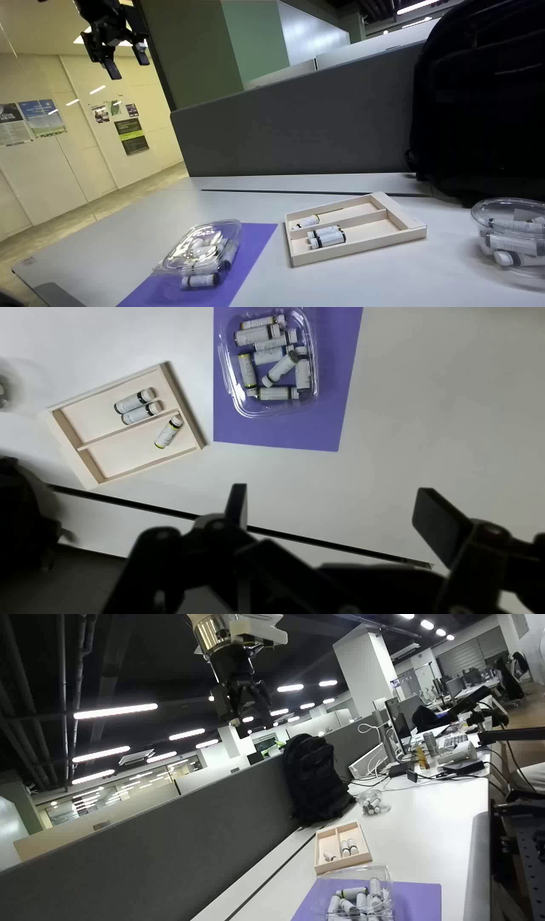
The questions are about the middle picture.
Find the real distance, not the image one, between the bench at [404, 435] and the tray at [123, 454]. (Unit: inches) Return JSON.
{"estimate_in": 23.1}

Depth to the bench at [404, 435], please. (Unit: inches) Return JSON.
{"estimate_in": 24.7}

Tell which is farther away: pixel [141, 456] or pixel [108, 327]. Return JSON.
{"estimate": "pixel [141, 456]"}

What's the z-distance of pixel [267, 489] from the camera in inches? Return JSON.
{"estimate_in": 27.3}

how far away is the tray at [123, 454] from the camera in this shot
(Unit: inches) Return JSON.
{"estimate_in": 26.3}

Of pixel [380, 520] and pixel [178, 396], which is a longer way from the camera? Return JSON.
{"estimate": "pixel [380, 520]"}

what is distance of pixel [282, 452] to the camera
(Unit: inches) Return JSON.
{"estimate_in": 25.8}

